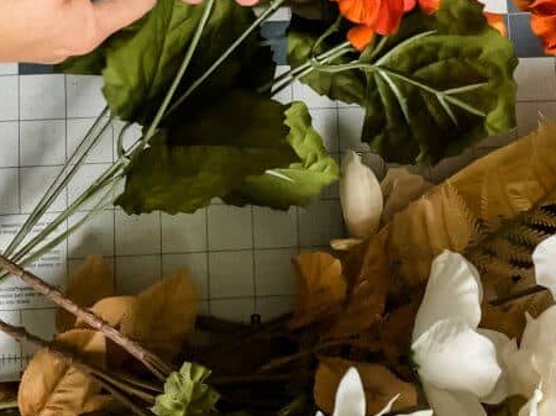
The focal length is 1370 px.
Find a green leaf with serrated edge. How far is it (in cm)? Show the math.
Pixel: (425, 82)
Edge pixels: (309, 84), (512, 77)
Size in pixels = sqrt((512 - 309)**2 + (84 - 77)**2) = 203 px
Physical size ~ 11.2 cm
Depth = focal length * physical size / size in pixels = 1370 * 11.2 / 203 = 75.6 cm
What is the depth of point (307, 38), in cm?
78.0
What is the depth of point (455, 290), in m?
0.68
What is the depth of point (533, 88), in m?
0.90
